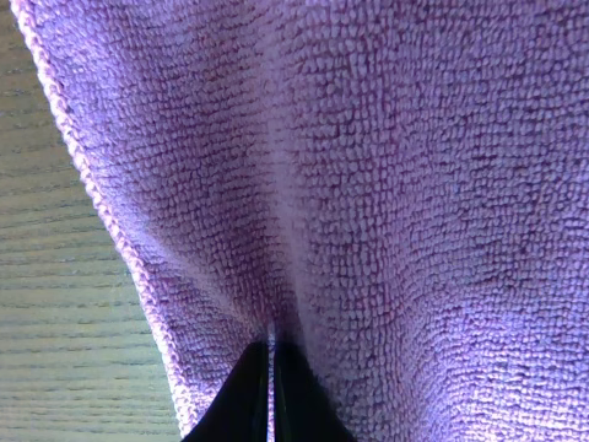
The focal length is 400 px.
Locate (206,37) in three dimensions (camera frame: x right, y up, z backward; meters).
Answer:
(-0.016, 0.033, -0.071)

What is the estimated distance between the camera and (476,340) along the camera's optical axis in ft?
0.279

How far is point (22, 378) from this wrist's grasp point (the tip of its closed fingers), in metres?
0.069

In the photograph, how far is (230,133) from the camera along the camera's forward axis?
77 millimetres

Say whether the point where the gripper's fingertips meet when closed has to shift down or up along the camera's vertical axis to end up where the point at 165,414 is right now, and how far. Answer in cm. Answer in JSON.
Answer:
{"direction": "down", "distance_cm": 1.8}

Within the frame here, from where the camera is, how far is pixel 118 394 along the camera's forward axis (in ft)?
0.337

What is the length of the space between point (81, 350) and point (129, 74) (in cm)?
7.0

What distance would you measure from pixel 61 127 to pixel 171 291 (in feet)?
0.133

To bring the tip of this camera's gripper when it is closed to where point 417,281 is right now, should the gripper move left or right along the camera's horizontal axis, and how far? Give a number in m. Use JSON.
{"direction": "right", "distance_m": 0.031}

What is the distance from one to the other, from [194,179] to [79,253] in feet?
0.112

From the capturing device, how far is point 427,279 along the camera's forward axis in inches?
3.19

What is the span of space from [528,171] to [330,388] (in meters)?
0.058

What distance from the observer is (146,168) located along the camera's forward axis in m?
0.078

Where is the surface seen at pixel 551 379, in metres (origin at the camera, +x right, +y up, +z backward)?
(0.053, -0.033, -0.085)

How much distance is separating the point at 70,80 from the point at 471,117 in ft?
0.241

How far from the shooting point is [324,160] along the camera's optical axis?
0.240 feet

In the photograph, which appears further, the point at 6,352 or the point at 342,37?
the point at 6,352

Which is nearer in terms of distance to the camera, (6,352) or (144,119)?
(144,119)

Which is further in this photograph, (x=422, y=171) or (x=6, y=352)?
(x=6, y=352)

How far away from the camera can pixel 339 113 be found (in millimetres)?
70

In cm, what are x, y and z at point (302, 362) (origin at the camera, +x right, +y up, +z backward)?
(0.2, -2.9, -8.2)

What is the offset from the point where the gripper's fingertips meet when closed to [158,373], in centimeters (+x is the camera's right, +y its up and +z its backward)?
(-2.8, -0.5, -0.4)

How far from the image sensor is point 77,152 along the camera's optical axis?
0.077m

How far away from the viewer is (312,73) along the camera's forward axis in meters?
0.068

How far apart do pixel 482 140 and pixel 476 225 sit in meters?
0.016
